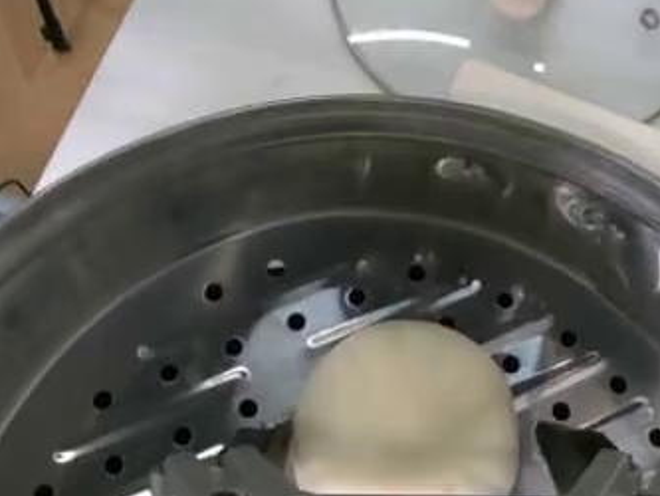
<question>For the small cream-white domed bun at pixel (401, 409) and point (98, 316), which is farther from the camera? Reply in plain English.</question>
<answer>Given the small cream-white domed bun at pixel (401, 409) and point (98, 316), the farther one from the lens is point (98, 316).</answer>
